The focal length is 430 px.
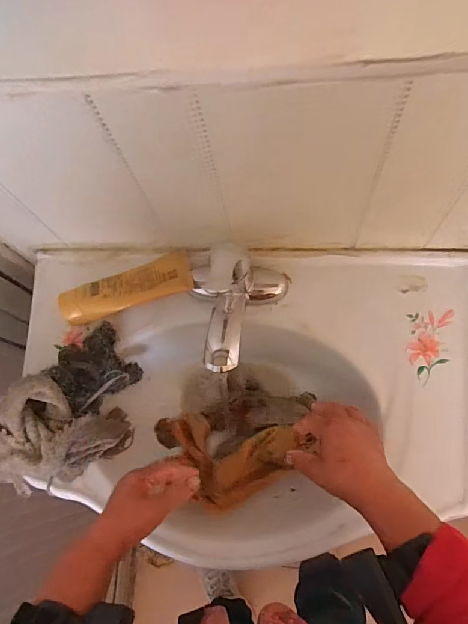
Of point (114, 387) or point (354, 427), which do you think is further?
point (114, 387)

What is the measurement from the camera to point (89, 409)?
545 mm

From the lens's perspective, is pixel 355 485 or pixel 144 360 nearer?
pixel 355 485

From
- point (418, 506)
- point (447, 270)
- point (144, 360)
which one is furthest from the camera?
point (144, 360)

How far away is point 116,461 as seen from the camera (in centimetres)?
62.2

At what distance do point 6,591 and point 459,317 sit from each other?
30.41 inches

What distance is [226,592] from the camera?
1.052m

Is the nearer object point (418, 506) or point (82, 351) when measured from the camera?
point (418, 506)

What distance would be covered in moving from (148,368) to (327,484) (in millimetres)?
332

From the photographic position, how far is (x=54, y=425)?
1.705 ft

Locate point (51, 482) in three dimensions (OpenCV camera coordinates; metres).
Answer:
(-0.246, 0.231, 0.539)

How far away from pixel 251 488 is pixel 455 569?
267 millimetres

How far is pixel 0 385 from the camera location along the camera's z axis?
1.993 feet

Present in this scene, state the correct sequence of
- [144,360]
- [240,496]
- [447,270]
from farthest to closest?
[144,360] → [447,270] → [240,496]

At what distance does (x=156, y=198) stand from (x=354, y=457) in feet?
1.140

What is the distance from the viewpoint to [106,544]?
1.194 feet

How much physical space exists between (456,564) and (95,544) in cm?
30.9

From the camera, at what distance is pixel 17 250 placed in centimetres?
65.6

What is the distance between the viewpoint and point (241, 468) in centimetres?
49.7

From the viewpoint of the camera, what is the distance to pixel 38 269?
0.652m

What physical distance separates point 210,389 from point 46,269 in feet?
0.986

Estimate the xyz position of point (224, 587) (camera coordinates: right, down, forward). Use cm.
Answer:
(-2.8, 76.6, 106.4)

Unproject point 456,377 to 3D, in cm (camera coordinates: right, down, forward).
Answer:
(27.4, 8.4, 52.2)
